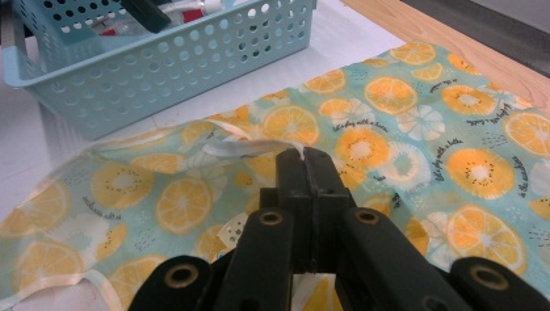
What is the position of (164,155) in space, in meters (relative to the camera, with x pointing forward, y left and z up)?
(0.255, 0.099, 0.000)

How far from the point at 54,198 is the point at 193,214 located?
0.126 metres

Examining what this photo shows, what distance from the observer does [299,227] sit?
0.083 metres

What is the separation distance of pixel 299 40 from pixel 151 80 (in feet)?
0.555

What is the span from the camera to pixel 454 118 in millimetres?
260

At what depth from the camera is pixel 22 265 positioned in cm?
21.1

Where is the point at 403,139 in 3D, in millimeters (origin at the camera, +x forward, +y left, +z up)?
(255, -115, 14)

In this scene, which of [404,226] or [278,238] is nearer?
[278,238]

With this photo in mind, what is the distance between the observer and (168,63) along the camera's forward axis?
26.3 cm

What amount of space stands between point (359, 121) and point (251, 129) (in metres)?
0.103

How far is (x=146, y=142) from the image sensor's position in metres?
0.264

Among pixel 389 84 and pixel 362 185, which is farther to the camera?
pixel 389 84

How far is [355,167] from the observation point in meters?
0.243

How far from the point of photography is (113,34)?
0.386m

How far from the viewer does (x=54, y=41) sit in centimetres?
35.8

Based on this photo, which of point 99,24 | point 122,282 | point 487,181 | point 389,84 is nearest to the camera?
point 122,282

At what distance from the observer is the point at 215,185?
0.241 m

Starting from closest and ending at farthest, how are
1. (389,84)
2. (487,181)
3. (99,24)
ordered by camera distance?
1. (487,181)
2. (389,84)
3. (99,24)

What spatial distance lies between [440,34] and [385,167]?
0.827 feet

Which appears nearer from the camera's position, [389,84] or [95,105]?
[95,105]

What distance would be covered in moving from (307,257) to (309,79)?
257mm

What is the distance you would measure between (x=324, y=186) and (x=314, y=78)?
239 mm

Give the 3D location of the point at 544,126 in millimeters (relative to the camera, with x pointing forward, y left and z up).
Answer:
(245, -232, 25)
